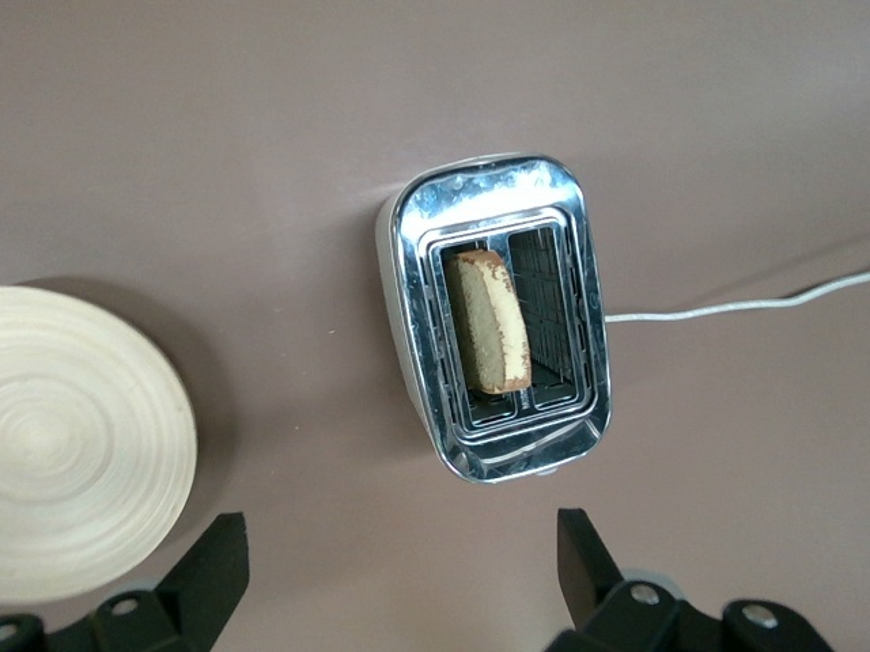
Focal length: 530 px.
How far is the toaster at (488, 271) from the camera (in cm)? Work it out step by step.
Real size ≈ 24.7 cm
Edge pixels: (467, 160), (528, 474)
Size in the image = √((528 − 467)² + (474 − 160)²) = 320 px
Depth = focal length × real size / size in the image = 530 × 24.7 / 320 = 40.9 cm
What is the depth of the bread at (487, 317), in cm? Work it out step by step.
Real size ≈ 10.2 cm
Edge pixels: (475, 251), (502, 392)
Size in the image = √((502 − 475)² + (392 − 251)²) = 144 px
Depth = focal length × real size / size in the image = 530 × 10.2 / 144 = 37.5 cm
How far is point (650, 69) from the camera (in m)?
0.575
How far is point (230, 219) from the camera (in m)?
0.514
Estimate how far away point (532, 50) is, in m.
0.546
